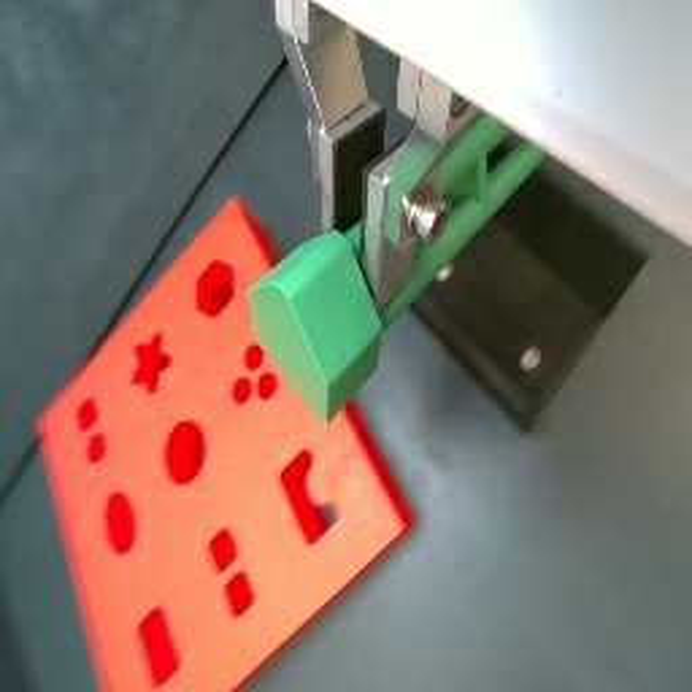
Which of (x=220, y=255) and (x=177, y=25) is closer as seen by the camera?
(x=220, y=255)

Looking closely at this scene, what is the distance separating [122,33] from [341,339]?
353 millimetres

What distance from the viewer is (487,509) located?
0.932 ft

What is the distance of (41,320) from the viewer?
0.40 meters

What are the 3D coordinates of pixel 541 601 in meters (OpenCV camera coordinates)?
(0.129, 0.120, 0.265)

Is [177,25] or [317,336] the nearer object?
[317,336]

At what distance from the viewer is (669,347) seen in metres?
0.27

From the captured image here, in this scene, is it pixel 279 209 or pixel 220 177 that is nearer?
pixel 279 209

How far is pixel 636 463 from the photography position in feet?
0.85

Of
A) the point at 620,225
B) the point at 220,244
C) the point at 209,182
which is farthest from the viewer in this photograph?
the point at 209,182

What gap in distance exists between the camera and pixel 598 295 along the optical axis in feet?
0.89

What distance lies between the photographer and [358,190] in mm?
152

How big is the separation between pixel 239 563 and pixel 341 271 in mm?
205

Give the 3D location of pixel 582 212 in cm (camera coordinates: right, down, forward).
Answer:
(15.3, -6.4, 26.2)

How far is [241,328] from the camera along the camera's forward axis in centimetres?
31.4

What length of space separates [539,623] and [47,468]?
0.45 m

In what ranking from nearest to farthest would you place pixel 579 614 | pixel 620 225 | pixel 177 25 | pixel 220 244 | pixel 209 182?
pixel 579 614 < pixel 620 225 < pixel 220 244 < pixel 177 25 < pixel 209 182

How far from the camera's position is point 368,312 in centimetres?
13.9

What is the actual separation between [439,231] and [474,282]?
0.654ft

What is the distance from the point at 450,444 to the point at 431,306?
8.3 centimetres

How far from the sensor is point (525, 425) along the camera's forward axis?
263mm

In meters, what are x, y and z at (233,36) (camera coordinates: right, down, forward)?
(-0.095, -0.213, 0.382)

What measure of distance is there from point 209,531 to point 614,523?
0.26 m
